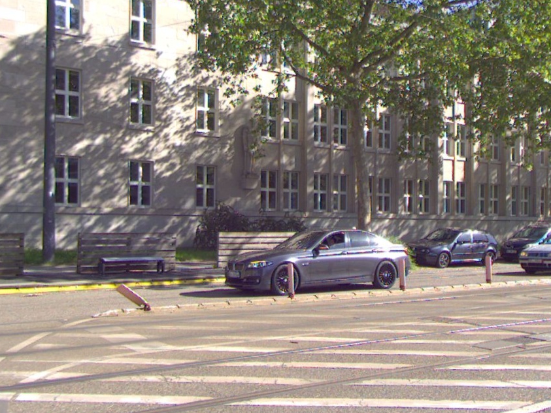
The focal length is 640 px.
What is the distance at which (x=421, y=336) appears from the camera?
8653mm

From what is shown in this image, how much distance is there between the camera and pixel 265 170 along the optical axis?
32675 mm

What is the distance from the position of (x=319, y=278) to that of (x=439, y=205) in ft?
86.7

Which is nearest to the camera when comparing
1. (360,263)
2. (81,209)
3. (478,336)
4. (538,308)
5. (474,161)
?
(478,336)

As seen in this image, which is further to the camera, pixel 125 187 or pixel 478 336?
pixel 125 187

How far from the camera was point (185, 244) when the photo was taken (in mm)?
29471

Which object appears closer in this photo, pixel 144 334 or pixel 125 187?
pixel 144 334

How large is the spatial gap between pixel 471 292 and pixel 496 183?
31.1 meters

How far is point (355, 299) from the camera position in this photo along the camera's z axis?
41.2 ft

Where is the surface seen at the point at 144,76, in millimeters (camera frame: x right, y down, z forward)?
(-5824, -5544, 28789)

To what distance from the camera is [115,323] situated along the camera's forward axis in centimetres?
979

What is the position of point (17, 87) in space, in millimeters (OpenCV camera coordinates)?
(-10196, -4527, 25508)

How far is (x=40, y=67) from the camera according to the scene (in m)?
26.0

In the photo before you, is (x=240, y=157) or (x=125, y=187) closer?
(x=125, y=187)

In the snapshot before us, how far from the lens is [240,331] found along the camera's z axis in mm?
8936

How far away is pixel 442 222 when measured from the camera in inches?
1553

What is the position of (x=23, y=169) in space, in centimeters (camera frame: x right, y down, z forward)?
(-1002, -141, 2561)

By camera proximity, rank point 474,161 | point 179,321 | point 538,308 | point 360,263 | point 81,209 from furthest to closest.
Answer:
point 474,161
point 81,209
point 360,263
point 538,308
point 179,321

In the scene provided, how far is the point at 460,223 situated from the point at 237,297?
29.8 metres

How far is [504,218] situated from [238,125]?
830 inches

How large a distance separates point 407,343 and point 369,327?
1.22m

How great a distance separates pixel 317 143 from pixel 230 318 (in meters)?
25.0

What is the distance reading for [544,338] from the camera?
8.56 m
